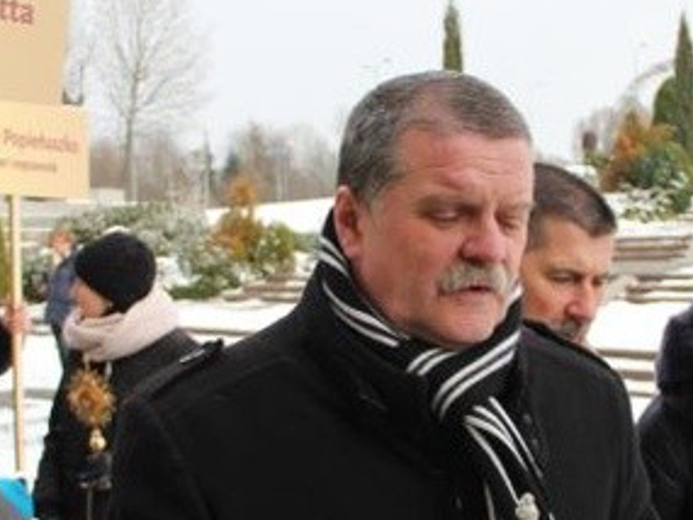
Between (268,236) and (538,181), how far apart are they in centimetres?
2634

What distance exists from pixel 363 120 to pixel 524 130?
222 mm

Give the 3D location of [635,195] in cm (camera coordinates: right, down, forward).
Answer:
(681, -151, 3205)

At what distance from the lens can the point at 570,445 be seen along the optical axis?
78.9 inches

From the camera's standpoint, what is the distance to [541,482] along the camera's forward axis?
1846 millimetres

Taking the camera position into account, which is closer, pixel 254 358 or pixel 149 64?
pixel 254 358

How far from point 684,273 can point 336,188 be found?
77.3ft

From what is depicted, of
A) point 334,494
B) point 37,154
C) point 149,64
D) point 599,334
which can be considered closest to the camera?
point 334,494

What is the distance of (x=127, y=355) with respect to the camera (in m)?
4.84

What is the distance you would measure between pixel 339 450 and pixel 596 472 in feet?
1.48

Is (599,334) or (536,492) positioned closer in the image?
(536,492)

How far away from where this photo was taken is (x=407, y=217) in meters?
1.83

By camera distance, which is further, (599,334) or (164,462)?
(599,334)

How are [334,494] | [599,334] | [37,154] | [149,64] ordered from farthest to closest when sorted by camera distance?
1. [149,64]
2. [599,334]
3. [37,154]
4. [334,494]

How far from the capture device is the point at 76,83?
52781 mm

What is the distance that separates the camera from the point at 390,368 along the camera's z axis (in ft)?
5.89

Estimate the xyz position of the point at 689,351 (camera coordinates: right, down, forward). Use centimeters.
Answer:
(72, 19, 282)

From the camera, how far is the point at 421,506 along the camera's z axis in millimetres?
1789

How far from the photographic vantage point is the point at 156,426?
5.93 ft

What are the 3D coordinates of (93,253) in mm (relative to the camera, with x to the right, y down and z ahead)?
(-884, -17, 4845)

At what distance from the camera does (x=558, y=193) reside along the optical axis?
10.5 ft

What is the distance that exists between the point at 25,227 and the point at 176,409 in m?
34.5

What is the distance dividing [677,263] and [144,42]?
30767mm
